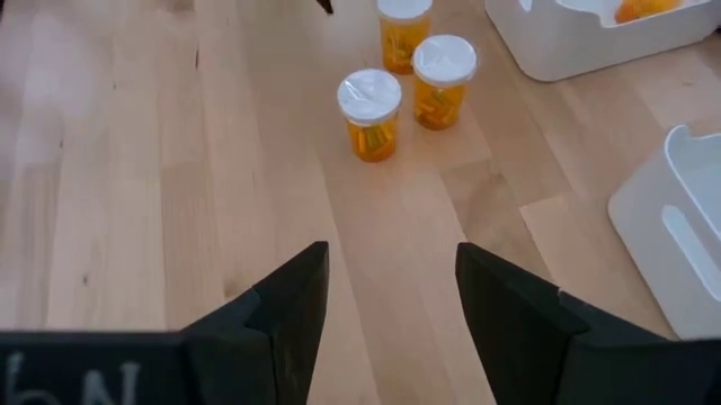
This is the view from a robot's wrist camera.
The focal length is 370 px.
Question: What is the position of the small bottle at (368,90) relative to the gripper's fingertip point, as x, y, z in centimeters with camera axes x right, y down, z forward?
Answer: (-0.6, -9.7, 14.6)

